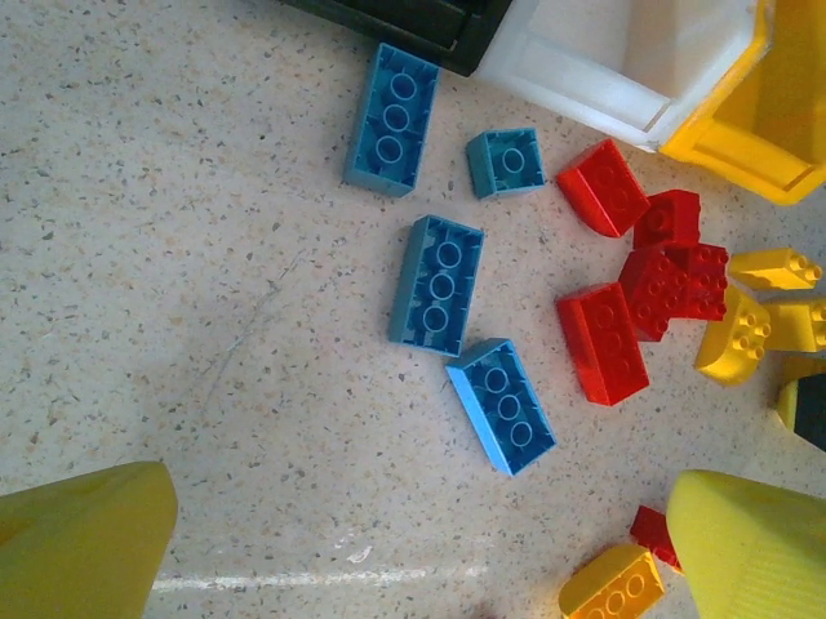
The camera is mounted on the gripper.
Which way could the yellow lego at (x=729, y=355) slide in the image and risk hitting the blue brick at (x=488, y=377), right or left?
left

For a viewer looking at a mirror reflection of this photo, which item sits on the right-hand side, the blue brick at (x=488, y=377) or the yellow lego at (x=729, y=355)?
the blue brick

